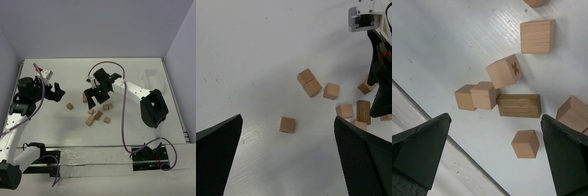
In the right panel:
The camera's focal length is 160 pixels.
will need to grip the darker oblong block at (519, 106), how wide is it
Around 3.2 cm, I'd say.
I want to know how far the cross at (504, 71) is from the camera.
The camera is 18.7 cm from the cross at (504, 71).
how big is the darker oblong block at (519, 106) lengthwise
Approximately 6.0 cm.
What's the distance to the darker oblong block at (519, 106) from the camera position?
21.9 cm.
